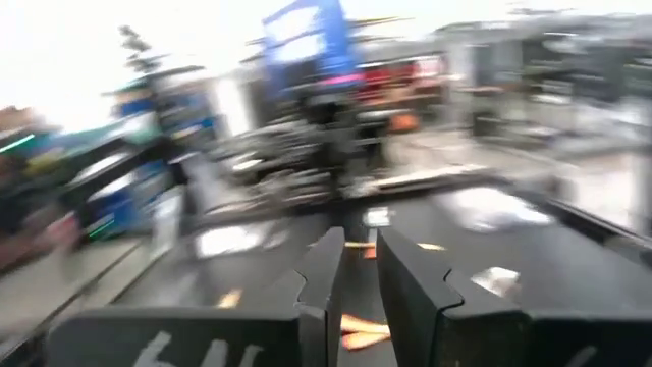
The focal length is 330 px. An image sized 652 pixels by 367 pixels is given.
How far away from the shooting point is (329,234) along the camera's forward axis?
0.309ft

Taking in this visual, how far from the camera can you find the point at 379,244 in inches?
3.89

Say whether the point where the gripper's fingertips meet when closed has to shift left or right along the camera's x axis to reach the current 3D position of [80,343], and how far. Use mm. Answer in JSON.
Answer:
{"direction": "left", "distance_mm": 37}

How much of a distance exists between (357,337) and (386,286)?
29.0cm

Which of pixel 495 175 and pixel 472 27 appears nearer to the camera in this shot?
pixel 495 175

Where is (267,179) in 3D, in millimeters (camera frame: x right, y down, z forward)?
(-115, -8, 597)

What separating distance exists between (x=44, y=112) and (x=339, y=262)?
3.002 metres

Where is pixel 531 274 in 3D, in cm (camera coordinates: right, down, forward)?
(24.3, 11.0, 39.9)

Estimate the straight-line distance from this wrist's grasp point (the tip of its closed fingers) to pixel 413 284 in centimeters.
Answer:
3.9

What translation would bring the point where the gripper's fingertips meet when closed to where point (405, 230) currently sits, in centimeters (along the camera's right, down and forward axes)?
(12.0, 6.2, 46.8)

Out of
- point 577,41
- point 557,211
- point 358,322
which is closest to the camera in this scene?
point 358,322

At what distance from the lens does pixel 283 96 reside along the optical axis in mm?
612

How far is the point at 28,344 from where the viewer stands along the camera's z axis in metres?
0.425

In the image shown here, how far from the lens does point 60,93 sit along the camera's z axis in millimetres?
2259

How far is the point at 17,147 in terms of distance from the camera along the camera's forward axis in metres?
2.040

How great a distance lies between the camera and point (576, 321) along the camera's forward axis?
34mm

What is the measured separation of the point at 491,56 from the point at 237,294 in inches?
127.68

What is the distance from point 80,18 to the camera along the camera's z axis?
2.201m

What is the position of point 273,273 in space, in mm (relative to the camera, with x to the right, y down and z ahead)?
(-90, 139, 516)

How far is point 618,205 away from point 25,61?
12.423ft

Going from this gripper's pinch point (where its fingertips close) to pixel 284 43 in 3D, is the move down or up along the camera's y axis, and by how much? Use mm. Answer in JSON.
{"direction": "up", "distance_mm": 281}

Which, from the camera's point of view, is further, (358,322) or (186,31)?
(186,31)

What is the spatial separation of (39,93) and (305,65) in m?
2.597

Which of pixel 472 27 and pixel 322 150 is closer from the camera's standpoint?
pixel 322 150

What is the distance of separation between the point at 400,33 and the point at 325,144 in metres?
2.747

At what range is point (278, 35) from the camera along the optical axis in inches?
24.46

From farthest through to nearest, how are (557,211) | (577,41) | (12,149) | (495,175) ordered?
(577,41) → (12,149) → (495,175) → (557,211)
